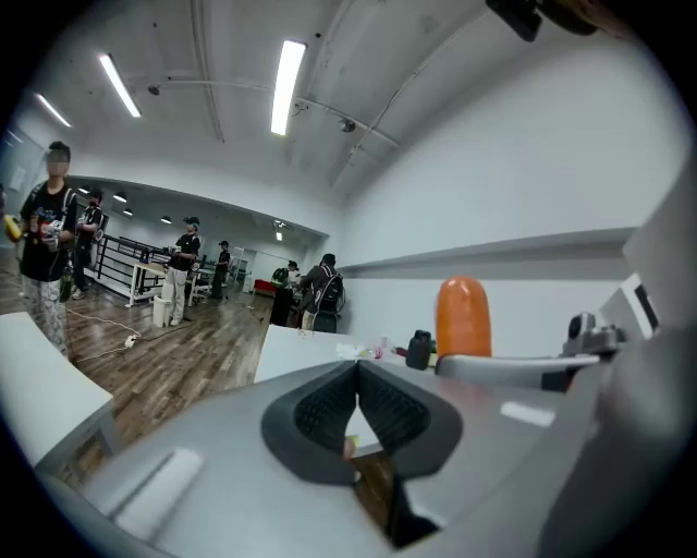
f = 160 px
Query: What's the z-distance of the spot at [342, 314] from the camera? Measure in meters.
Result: That's 2.361 meters.
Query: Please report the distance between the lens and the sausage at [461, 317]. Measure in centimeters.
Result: 10.9 centimeters.
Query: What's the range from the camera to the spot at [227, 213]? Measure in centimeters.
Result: The spot at [227, 213] sits about 434.0 centimeters away.
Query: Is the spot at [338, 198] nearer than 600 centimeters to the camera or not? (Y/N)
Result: Y
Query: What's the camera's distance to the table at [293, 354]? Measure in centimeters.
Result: 71.0 centimeters, roughly.
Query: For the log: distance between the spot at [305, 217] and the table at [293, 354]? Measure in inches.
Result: I'd say 100.1 inches.
